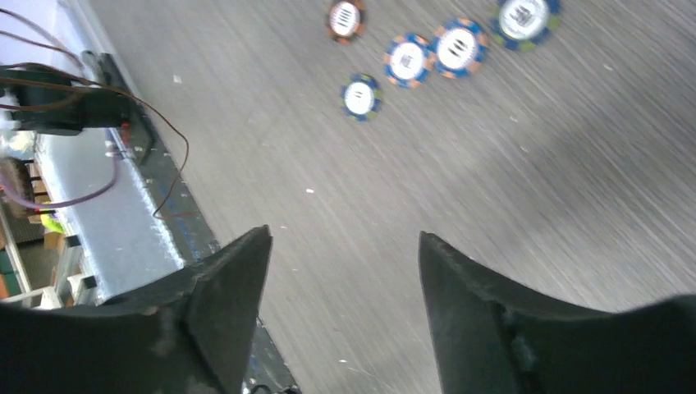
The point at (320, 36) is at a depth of 32.9 cm.
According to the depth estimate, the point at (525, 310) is 6.8 cm from the camera.
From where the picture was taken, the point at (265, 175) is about 40.8 cm away.
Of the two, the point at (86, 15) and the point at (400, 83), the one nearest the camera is the point at (400, 83).
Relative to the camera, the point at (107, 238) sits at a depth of 73.9 cm.
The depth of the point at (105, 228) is 73.4 cm.
